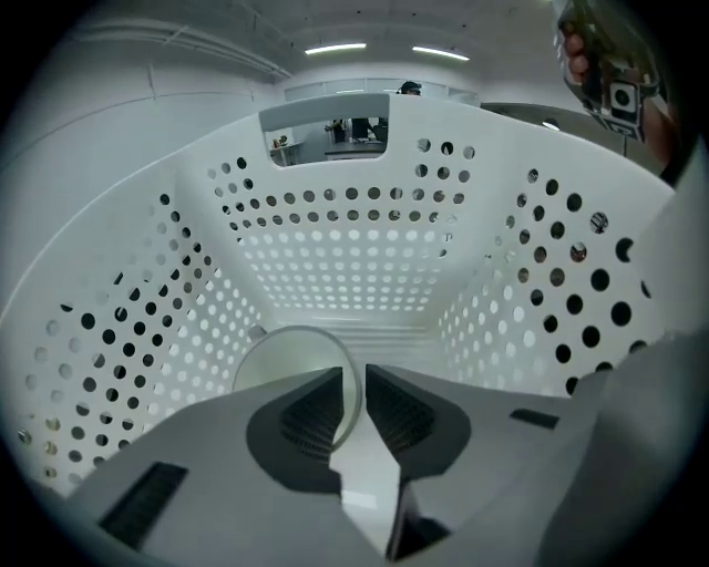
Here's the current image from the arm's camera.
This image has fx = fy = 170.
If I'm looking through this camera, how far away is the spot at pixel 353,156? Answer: 1.4 m.
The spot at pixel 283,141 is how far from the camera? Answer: 3.5 m.
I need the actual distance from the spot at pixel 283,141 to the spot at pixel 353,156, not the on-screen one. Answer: 3.9 m.
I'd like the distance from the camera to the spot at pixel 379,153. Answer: 1.4 m.
